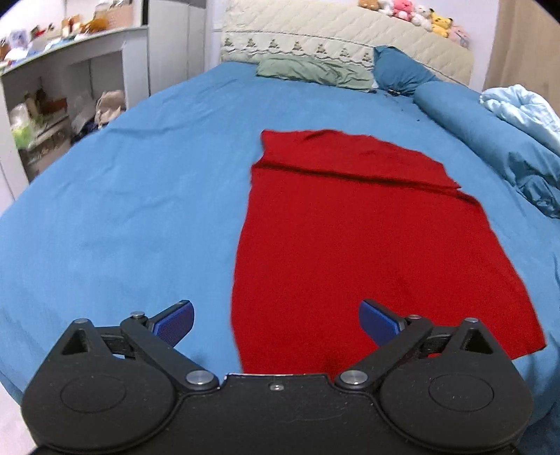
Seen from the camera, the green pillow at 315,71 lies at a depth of 112.7 cm.
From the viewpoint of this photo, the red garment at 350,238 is 30.2 cm away.
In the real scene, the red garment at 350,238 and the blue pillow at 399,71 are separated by 157.9 cm, point to point.
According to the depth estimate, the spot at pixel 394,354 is 7.1 cm from the camera.
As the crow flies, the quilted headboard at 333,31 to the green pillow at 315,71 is 51.5 cm.
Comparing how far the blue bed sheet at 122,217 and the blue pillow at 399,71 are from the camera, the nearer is the blue bed sheet.
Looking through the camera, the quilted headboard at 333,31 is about 123.9 cm away.
